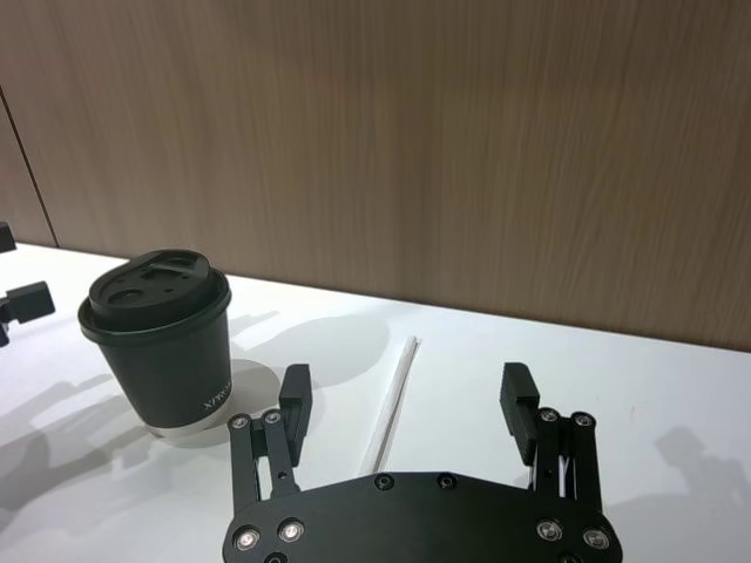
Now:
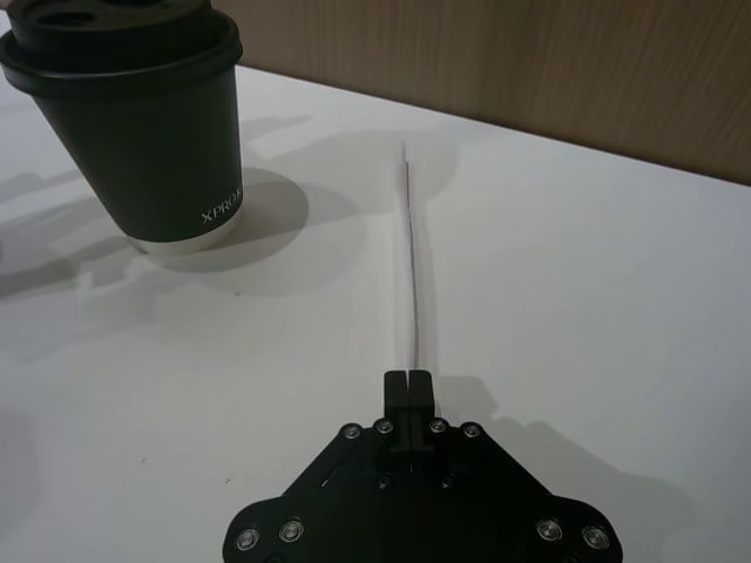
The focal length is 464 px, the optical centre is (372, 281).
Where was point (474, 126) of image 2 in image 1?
[400, 305]
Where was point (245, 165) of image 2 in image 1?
[231, 357]
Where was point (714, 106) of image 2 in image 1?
[555, 280]
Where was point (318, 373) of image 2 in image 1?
hidden
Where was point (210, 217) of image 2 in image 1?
[210, 405]
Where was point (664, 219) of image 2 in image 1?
[538, 363]
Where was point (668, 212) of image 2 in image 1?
[541, 357]
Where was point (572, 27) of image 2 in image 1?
[452, 238]
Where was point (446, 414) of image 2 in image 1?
hidden
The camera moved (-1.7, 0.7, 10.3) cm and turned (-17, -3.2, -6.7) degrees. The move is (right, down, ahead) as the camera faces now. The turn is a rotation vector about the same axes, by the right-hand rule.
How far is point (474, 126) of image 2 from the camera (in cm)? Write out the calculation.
Same point in image 1: (400, 305)
Lens distortion: small
With the camera's turn undone = (400, 305) rotated by (17, 3.2, 6.7) degrees = (433, 170)
Shift in y = 170 - 126 = 44 px
Pixels from centre = 170 - 281 = -111 px
Depth = (focal length * move down - pixels from centre * move ahead) / shift = (464 * 0.7 - (-111) * 10.3) / 44 = (324.8 - (-1143.3)) / 44 = 1468.1 / 44 = 33.4 cm
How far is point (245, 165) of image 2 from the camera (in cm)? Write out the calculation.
Same point in image 1: (231, 357)
Lens distortion: small
With the camera's turn undone = (231, 357) rotated by (17, 3.2, 6.7) degrees = (259, 203)
Shift in y = 203 - 165 = 38 px
Pixels from centre = 203 - 281 = -78 px
Depth = (focal length * move down - pixels from centre * move ahead) / shift = (464 * 0.7 - (-78) * 10.3) / 38 = (324.8 - (-803.4)) / 38 = 1128.2 / 38 = 29.7 cm
